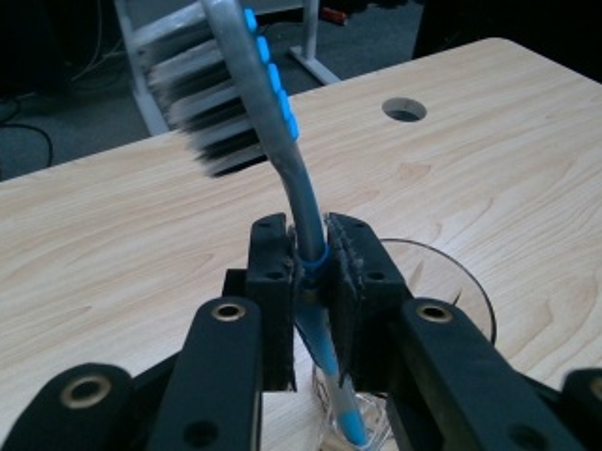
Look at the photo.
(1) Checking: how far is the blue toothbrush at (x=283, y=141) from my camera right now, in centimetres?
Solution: 7.9 centimetres
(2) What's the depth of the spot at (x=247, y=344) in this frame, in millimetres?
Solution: 63 millimetres
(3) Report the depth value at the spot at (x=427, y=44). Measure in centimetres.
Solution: 150.8 centimetres
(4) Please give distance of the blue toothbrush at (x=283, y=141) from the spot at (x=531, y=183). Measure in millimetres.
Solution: 397 millimetres
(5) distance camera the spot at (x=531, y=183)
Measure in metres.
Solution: 0.407 metres
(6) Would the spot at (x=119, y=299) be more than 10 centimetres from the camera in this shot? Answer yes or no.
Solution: yes
